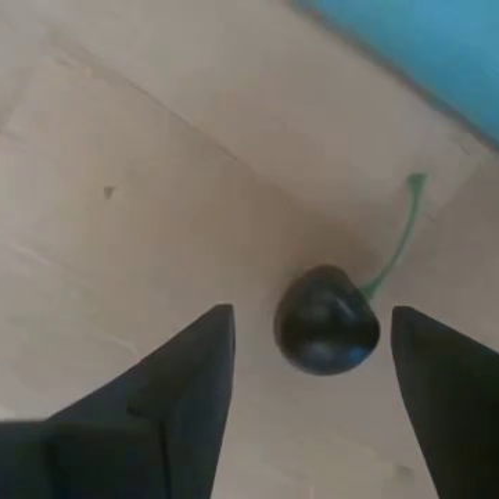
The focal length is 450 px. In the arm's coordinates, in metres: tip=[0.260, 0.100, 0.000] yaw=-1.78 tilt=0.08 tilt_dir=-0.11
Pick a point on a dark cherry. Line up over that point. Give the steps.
Dark cherry: pixel (326, 322)
Going straight down, the gripper lands at: (326, 327)
Offset right in the image ≈ 0.000 m
Offset up in the image ≈ 0.002 m
Image right, in the arm's axes = (cos(yaw), sin(yaw)) = (cos(-1.78), sin(-1.78)) = (-0.208, -0.978)
Image up, in the arm's axes = (-sin(yaw), cos(yaw)) = (0.978, -0.208)
Move = offset right × image right + offset up × image up = 0.000 × (-0.208, -0.978) + 0.002 × (0.978, -0.208) = (0.002, 0.000) m
Target = tip + move = (0.260, 0.100) + (0.002, 0.000) = (0.262, 0.100) m
Distance to move = √(0.002² + 0.000²) = 0.002 m
Lined up before the move (within 0.02 m)? 0.002 < 0.02, so yes
